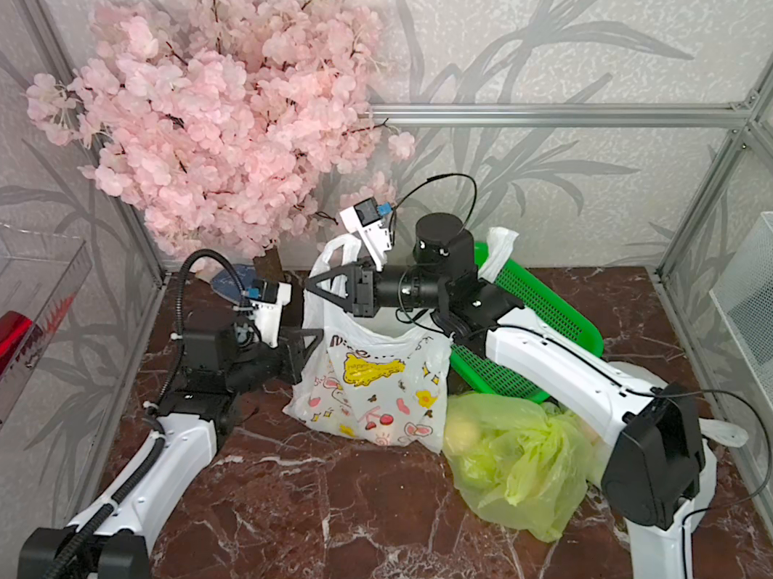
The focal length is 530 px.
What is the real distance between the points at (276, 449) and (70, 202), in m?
0.578
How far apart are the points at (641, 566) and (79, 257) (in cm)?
82.8
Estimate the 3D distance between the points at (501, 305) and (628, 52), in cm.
58.3
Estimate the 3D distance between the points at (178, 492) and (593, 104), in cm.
92.0
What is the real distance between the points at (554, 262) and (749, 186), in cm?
40.4
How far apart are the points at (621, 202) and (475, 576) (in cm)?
80.4
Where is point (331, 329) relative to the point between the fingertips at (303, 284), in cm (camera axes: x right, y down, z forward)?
3.4, 6.2, 4.1
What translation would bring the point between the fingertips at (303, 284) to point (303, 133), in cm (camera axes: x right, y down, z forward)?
-0.3, -21.1, 2.1
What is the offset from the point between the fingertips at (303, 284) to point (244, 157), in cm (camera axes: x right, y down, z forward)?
-9.6, -19.1, 6.2
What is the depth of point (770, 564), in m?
0.827
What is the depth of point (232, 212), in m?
0.820
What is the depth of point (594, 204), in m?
1.149
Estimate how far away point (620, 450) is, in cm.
50.4
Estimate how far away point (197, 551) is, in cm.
85.0
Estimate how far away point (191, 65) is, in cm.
61.7
